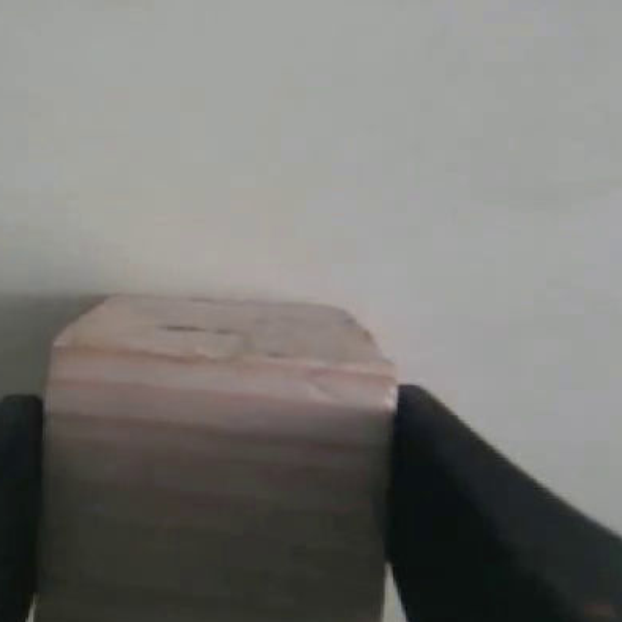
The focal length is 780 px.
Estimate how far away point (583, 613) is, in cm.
6.3
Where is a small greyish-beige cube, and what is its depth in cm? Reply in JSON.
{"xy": [217, 430], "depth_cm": 10.7}
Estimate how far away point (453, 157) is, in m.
0.152
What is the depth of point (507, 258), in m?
0.153
